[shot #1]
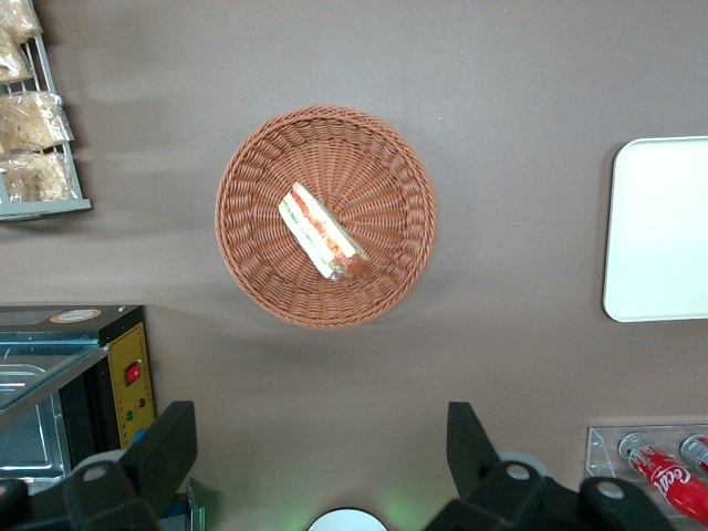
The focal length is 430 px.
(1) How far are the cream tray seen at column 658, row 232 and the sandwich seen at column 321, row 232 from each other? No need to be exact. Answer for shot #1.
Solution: 49 cm
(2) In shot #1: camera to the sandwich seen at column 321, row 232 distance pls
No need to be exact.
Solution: 53 cm
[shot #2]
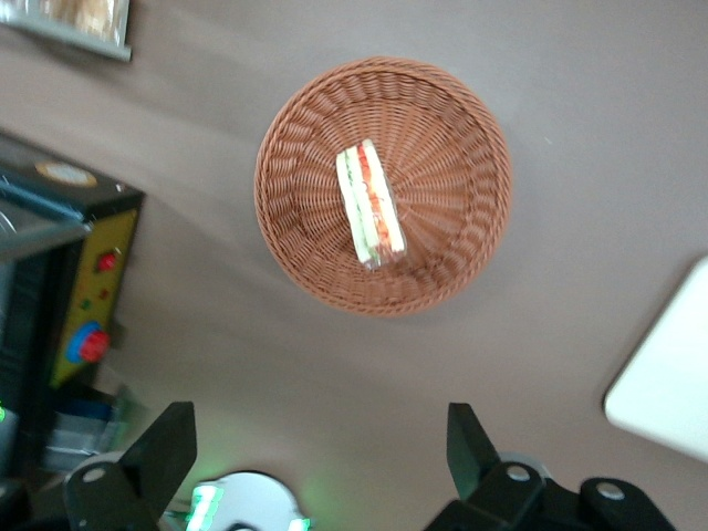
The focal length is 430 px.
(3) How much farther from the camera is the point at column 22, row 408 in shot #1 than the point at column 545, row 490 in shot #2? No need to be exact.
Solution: 31 cm
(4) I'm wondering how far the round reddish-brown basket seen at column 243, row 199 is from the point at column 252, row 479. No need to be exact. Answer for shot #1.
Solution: 46 cm
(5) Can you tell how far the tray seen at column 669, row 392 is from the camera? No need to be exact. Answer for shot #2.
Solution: 60 cm
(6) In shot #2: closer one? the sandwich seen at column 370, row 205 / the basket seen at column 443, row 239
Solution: the sandwich
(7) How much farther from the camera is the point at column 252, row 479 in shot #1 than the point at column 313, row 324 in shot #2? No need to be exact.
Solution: 10 cm
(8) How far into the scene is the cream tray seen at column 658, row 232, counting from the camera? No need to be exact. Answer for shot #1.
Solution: 62 cm
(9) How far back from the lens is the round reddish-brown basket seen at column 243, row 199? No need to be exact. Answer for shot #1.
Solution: 59 cm
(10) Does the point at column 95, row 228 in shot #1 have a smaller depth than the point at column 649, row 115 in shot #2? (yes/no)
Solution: no
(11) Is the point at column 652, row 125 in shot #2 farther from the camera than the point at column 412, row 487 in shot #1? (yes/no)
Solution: no
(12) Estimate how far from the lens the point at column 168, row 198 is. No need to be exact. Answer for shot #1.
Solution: 62 cm
